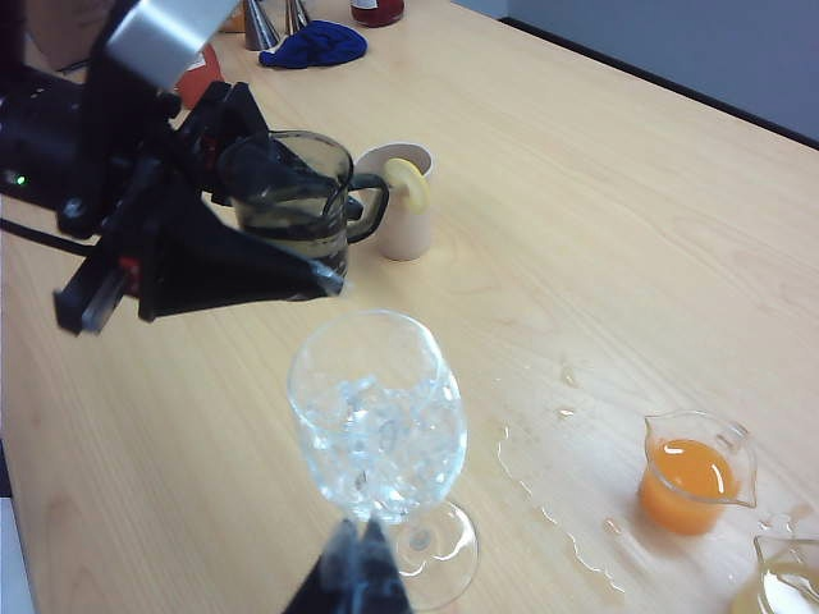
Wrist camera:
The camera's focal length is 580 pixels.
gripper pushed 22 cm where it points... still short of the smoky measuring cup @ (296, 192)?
no

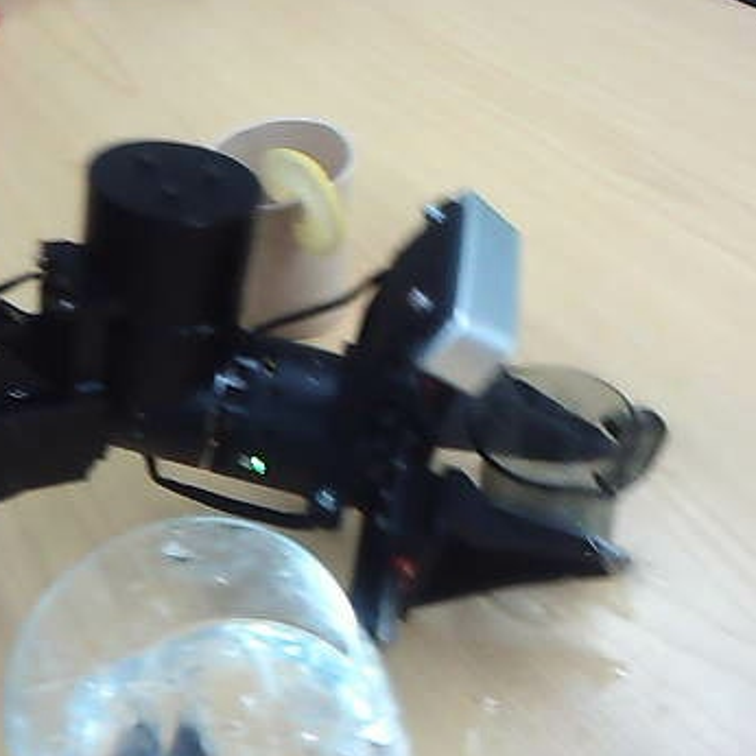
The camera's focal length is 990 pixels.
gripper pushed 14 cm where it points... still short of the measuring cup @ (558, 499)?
yes

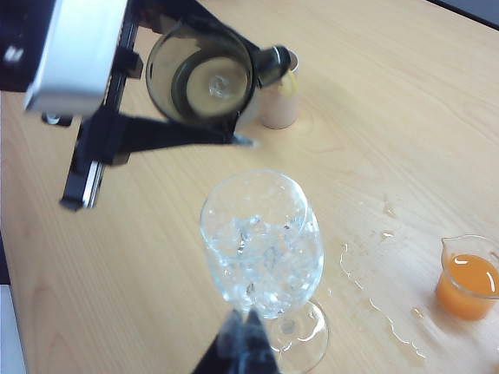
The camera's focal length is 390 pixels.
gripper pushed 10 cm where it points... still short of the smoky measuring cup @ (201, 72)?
yes

